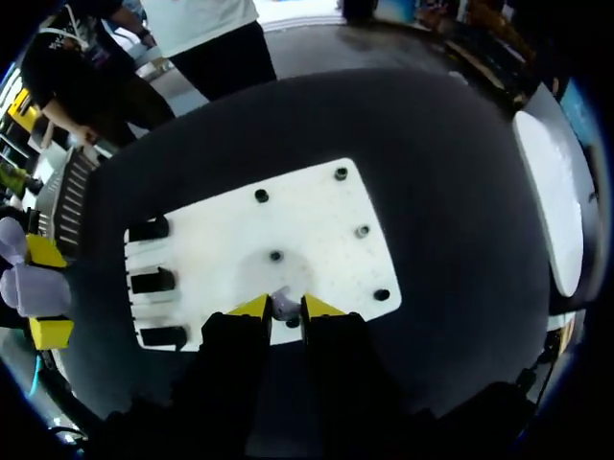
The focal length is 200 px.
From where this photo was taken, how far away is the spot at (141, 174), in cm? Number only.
23
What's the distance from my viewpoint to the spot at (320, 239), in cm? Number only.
18
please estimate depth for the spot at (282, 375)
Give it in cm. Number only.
15
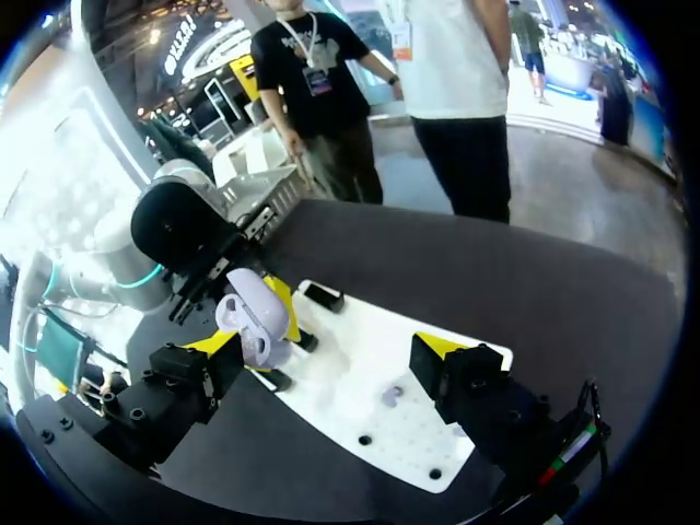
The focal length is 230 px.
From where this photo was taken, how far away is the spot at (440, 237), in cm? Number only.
31
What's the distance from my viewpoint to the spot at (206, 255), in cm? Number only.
17
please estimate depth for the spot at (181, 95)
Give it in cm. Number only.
362
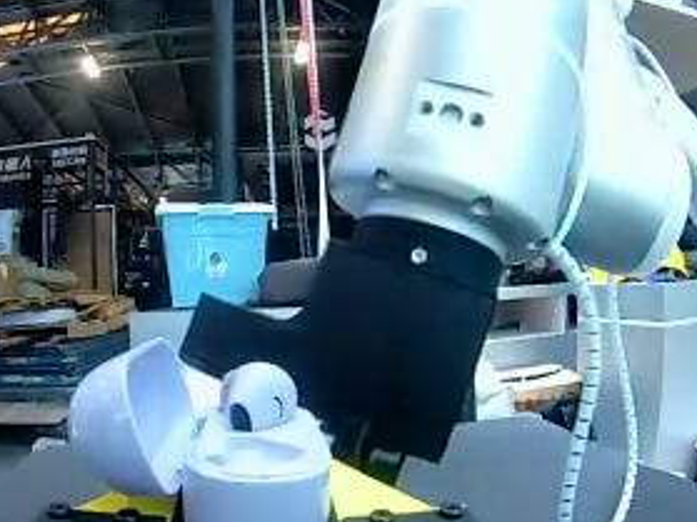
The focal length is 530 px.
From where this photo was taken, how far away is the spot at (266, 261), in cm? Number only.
152
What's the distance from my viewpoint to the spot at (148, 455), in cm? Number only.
8
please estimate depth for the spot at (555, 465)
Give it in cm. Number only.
49
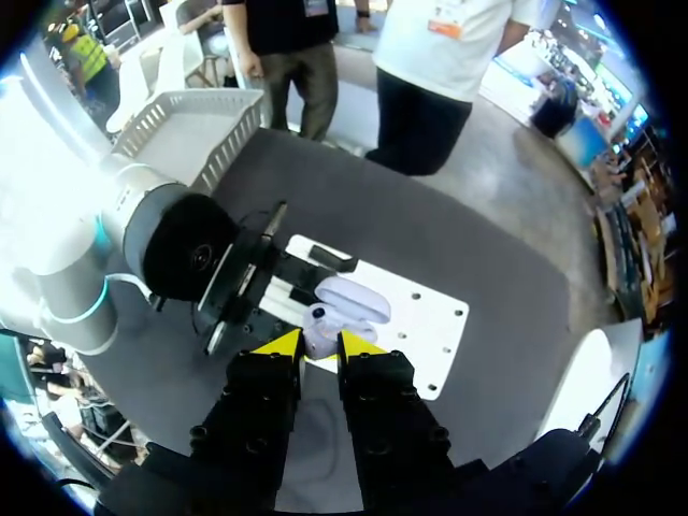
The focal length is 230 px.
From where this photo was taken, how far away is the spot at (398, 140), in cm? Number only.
74
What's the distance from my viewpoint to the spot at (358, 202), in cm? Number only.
35
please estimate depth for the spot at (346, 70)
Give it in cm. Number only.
150
